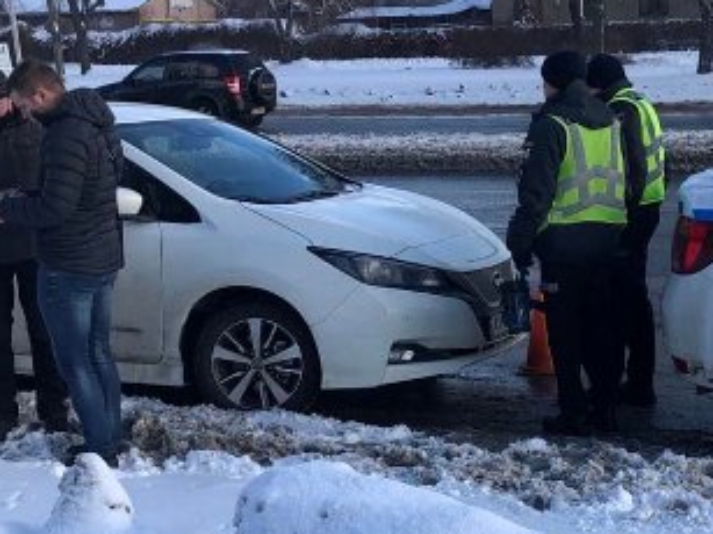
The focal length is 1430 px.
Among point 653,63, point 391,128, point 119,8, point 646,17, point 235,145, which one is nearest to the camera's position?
point 235,145

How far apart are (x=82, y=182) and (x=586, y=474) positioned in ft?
7.55

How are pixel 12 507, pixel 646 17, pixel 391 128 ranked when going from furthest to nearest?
pixel 646 17 > pixel 391 128 > pixel 12 507

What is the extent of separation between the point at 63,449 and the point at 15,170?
1238 millimetres

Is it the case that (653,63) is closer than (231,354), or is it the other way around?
(231,354)

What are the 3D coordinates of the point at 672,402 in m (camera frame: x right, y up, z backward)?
(1.66, -0.72, -7.40)

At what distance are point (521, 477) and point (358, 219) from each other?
2089mm

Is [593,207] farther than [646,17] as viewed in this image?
No

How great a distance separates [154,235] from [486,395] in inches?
76.5

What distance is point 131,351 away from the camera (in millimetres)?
7282

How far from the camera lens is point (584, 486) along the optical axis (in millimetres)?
5425

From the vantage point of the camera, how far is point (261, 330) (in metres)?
7.10

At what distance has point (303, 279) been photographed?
6958 mm

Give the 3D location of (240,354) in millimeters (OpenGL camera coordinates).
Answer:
(-562, -430, -7141)

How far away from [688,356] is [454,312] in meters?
1.37

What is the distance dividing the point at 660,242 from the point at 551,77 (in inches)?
242

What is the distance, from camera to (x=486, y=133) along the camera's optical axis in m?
23.4

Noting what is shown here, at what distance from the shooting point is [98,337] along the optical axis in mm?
6102

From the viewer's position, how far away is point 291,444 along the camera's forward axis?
6259 mm

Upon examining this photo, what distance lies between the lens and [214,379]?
7.16 meters

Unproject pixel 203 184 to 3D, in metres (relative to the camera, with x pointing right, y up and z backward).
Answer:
(-0.76, 0.41, -7.43)

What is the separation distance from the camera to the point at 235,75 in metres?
30.1

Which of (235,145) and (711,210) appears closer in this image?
(711,210)
